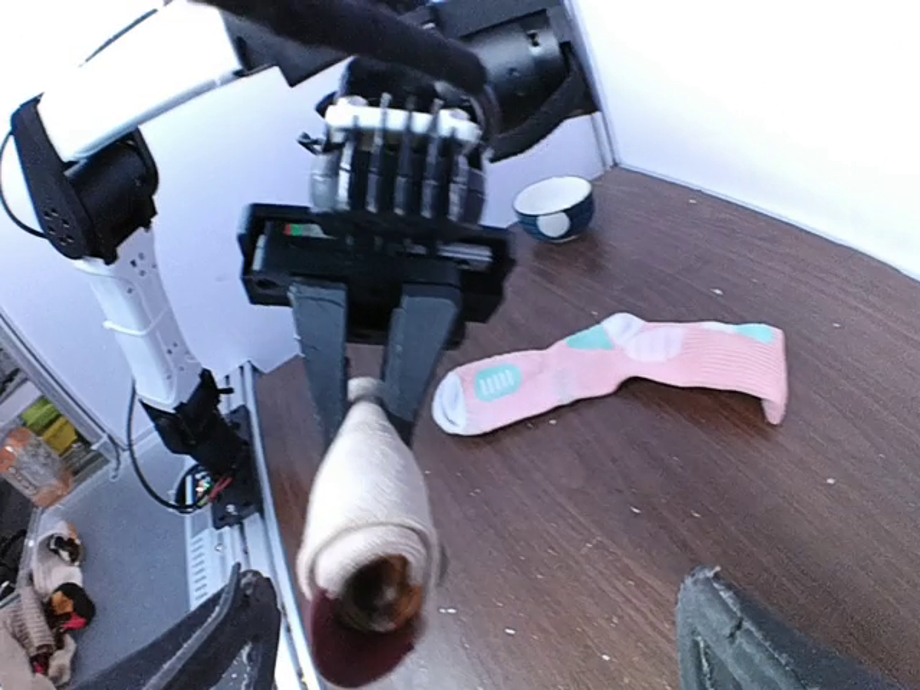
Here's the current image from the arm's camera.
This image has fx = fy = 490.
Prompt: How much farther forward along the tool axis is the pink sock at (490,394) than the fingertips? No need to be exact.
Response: Looks like 36 centimeters.

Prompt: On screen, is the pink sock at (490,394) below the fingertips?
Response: No.

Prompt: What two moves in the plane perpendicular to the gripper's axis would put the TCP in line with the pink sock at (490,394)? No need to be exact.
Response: Move the gripper 2 centimeters right and 15 centimeters down.

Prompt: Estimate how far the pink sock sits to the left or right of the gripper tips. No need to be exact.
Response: Roughly 2 centimeters right.

